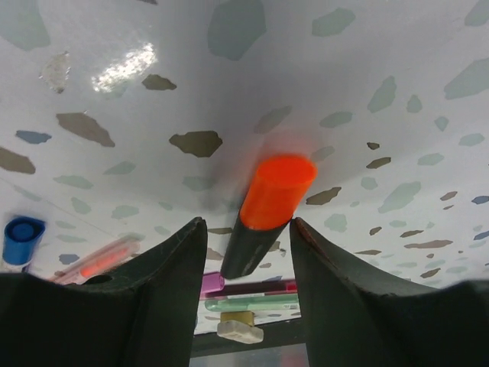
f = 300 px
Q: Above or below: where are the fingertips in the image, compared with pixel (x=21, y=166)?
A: Below.
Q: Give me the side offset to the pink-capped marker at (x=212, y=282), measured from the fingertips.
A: Left: 26 mm.
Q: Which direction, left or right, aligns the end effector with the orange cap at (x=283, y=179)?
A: Right.
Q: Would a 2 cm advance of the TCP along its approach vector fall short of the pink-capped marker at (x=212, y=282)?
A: Nope.
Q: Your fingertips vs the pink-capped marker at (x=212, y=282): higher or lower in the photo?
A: Higher.
